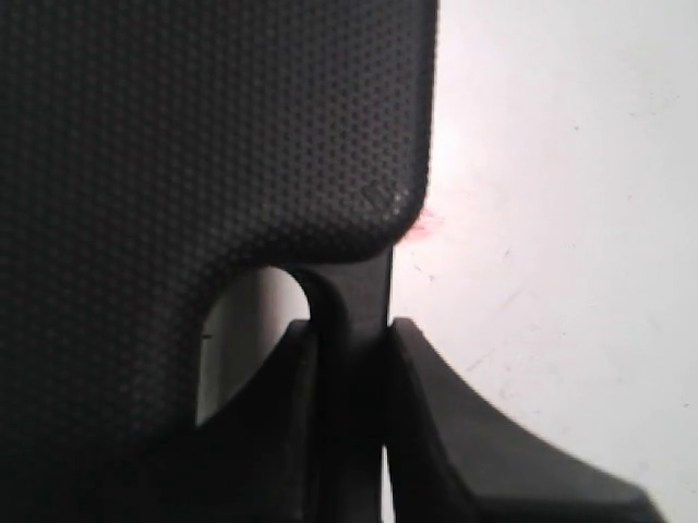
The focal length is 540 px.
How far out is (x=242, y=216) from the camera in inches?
3.02

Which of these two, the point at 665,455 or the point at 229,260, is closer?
the point at 229,260

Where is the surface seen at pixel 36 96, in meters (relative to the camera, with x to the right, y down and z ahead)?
(-0.041, -0.019, 0.072)

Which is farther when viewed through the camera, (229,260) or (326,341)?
(326,341)

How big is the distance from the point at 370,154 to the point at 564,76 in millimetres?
123

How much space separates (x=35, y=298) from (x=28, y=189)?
0.01 m

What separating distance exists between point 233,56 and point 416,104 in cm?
2.8

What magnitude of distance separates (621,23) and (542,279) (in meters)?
0.09

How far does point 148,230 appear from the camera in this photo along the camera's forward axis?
74mm

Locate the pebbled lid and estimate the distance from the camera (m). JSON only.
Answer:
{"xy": [164, 142], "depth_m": 0.074}

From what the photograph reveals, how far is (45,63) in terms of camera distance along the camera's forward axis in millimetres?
72

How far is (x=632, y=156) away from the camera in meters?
0.19

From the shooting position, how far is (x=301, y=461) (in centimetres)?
6.6

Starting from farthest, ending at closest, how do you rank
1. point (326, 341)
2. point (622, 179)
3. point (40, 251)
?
point (622, 179) > point (326, 341) > point (40, 251)

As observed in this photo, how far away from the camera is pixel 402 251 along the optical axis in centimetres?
15.6

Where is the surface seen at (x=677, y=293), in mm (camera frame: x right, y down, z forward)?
(123, 21, 202)

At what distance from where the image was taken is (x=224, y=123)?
0.248 ft

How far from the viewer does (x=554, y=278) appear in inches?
7.02
